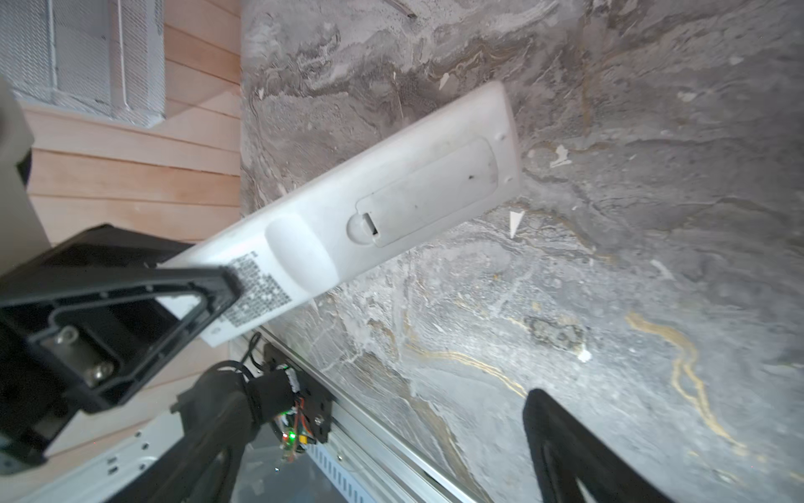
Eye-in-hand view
To reach the remote at (382, 196), how far do I go left or right, up or down, forward or back? Give it in centimetres. Answer: 0 to the right; 5 up; 5 forward
